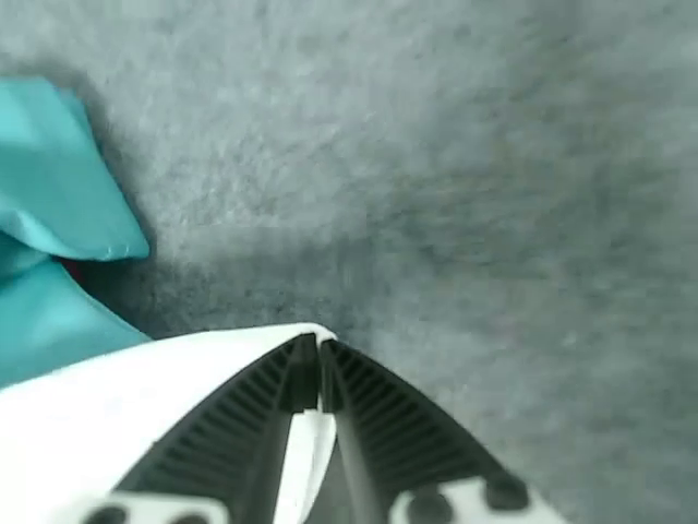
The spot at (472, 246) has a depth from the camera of 15.9 centimetres.
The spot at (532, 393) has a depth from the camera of 15.9 centimetres.
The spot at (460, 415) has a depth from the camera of 16.3 centimetres.
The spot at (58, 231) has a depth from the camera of 15.9 centimetres.
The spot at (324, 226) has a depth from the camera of 16.9 centimetres.
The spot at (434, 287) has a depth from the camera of 16.2 centimetres.
